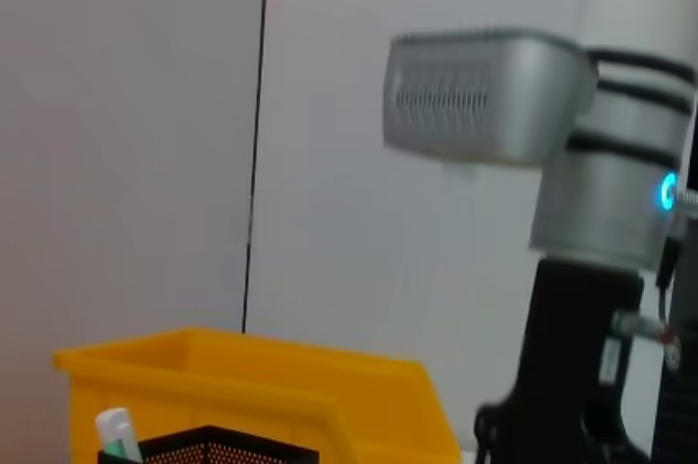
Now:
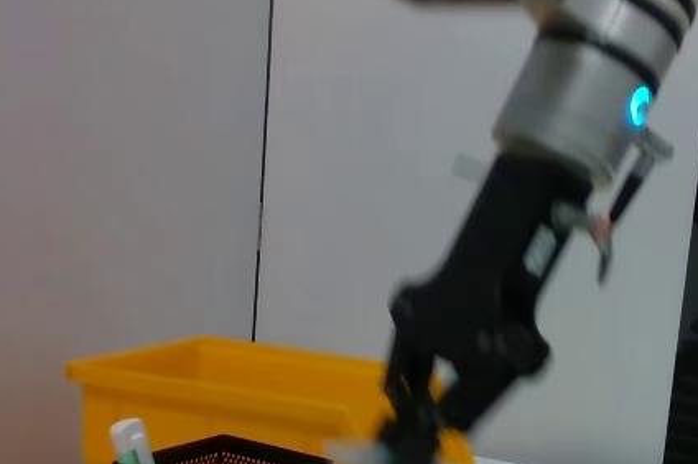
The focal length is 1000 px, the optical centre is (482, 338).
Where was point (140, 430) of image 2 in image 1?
[126, 419]
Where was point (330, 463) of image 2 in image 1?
[316, 454]
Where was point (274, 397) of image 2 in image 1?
[261, 389]
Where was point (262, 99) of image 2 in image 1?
[253, 92]
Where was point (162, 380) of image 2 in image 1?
[149, 371]
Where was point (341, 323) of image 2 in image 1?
[331, 317]
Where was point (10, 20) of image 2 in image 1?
[0, 10]
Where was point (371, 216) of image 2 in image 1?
[361, 210]
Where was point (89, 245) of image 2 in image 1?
[78, 237]
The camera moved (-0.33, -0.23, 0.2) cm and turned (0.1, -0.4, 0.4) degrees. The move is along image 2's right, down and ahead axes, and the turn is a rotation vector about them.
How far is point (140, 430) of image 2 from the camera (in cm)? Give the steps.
Match in image 1: (126, 419)
Lens distortion: small
Without the rotation = (126, 419) rotated by (-0.1, 0.4, -0.4) degrees = (134, 423)
Shift in y = 423 − 430 = -7 px, too small to triangulate
Depth ≈ 45.1 cm
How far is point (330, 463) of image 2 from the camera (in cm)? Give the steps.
Match in image 1: (316, 454)
Lens distortion: small
Without the rotation = (316, 454) rotated by (-0.1, 0.4, -0.4) degrees = (324, 457)
Shift in x = 324 − 330 = -6 px, too small to triangulate
Depth ≈ 47.5 cm
